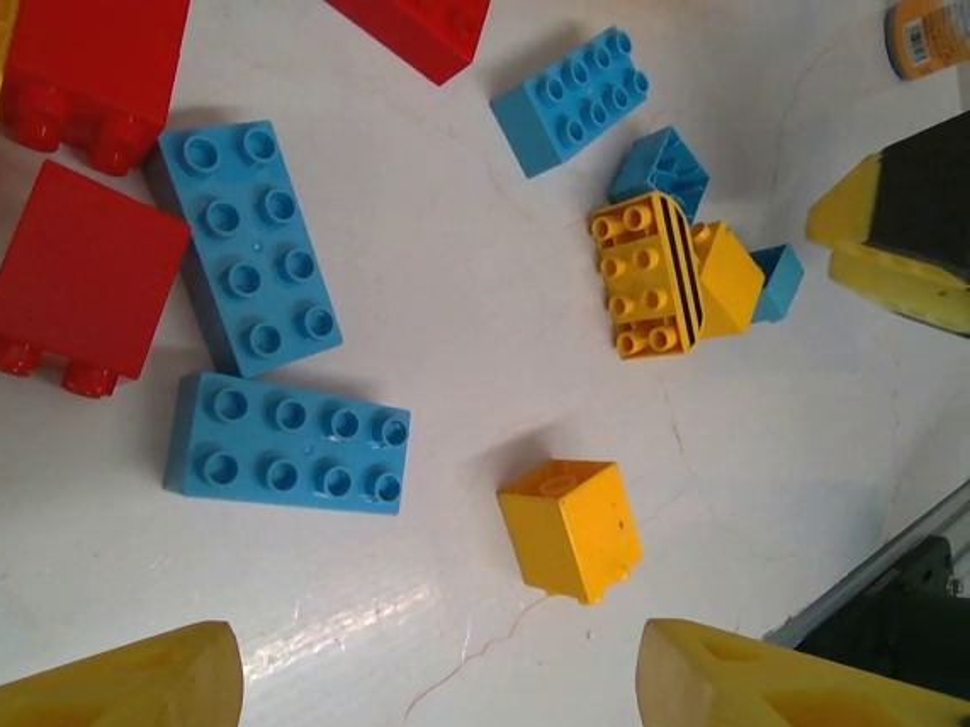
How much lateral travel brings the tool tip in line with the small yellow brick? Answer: right 4.6 centimetres
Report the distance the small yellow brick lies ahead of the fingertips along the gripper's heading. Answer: around 11.3 centimetres
